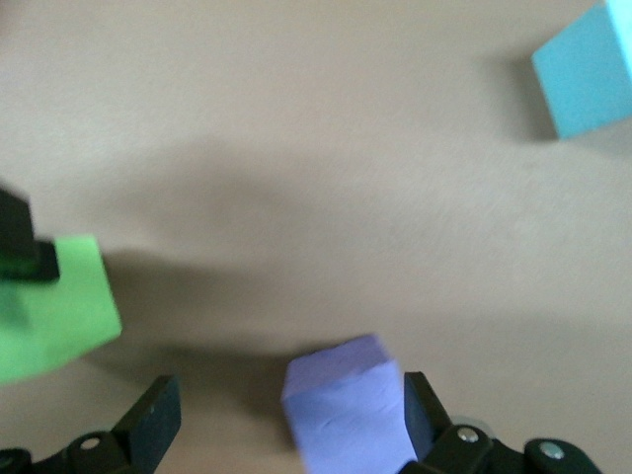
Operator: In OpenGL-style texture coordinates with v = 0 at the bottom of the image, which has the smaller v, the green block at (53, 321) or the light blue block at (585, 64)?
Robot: the green block
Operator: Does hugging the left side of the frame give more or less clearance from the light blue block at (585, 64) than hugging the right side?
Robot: more
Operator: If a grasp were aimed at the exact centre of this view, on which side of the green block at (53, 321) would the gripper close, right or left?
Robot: right
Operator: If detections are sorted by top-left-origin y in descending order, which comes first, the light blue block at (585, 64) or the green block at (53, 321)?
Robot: the green block
